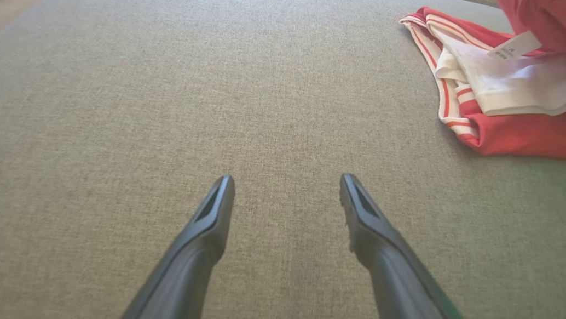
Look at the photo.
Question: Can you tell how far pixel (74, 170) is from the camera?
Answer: 14.9 cm

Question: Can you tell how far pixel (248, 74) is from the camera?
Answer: 20.2 cm

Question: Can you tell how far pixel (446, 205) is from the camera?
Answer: 17.0 cm

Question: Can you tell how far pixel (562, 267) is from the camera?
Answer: 16.5 cm

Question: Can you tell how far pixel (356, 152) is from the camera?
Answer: 17.8 cm

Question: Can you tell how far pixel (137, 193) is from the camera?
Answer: 14.9 cm

